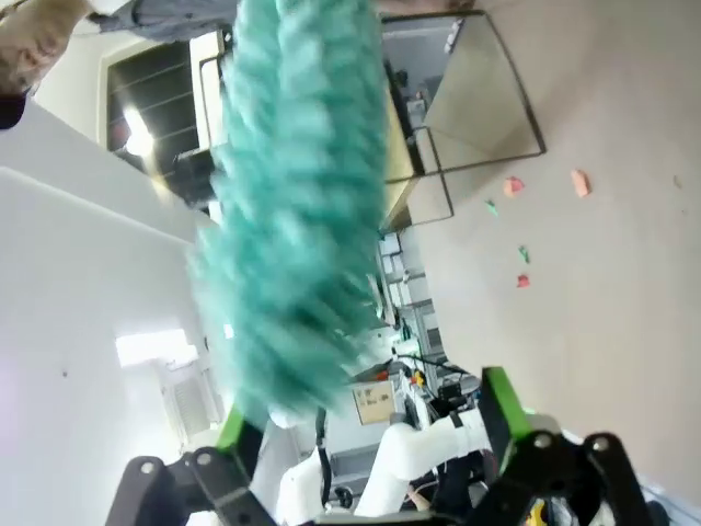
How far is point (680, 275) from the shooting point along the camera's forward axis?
23.1 centimetres

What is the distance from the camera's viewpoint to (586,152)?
0.32m

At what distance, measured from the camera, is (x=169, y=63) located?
15.678ft

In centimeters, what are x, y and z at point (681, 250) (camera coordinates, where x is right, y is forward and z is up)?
(25.4, 22.5, 1.6)

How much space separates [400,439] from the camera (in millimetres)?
890

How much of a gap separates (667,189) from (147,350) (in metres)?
2.88

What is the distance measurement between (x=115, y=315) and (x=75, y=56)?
432.7 cm

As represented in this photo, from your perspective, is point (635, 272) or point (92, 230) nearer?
point (635, 272)

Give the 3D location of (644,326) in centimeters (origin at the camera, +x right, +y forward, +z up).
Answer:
(27.0, 28.8, -5.1)

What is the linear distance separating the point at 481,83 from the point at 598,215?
0.909ft

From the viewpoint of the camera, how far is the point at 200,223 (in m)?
4.03

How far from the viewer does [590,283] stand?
1.209 feet

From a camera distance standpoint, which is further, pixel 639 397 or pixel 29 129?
pixel 29 129

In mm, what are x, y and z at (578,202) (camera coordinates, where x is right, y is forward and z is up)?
(237, 359, 71)

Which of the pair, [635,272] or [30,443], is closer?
[635,272]

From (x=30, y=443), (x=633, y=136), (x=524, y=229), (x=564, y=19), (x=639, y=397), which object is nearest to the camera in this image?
(x=633, y=136)

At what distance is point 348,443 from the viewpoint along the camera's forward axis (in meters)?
4.87

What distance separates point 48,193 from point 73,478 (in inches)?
59.33

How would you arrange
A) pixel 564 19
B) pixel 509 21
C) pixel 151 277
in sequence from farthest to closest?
pixel 151 277 → pixel 509 21 → pixel 564 19

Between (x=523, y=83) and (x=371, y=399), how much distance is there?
3.08 meters

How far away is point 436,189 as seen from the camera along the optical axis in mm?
872

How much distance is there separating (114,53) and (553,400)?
6.79m

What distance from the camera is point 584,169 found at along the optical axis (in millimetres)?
334
